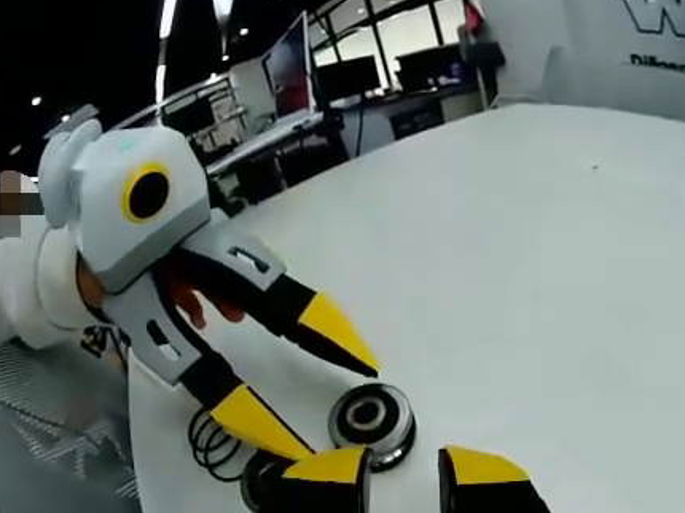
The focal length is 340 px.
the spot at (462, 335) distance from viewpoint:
19.3cm
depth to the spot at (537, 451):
11.3cm
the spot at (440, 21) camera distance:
272.5cm
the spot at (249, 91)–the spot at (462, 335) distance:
524.1cm
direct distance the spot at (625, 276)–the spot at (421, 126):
207.4cm
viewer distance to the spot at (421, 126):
204.2cm
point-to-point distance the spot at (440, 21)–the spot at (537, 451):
370.0cm
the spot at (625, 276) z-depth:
17.7cm
